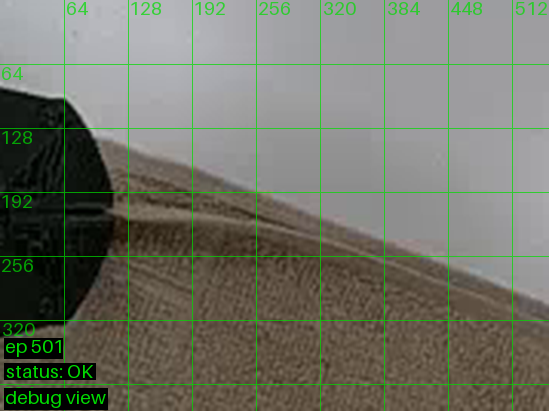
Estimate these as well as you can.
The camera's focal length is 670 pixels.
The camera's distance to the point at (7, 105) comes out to 15.5 cm.
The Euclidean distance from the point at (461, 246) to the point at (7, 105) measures 15.7 cm.
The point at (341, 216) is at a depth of 23.5 cm.
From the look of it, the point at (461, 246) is 23.7 cm from the camera.
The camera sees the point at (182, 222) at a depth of 22.0 cm.
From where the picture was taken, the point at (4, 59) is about 24.3 cm away.
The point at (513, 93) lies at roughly 26.7 cm from the camera.
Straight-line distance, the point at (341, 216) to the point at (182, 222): 5.6 cm.
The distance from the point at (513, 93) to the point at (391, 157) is 6.5 cm.
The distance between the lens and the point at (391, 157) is 24.8 cm.
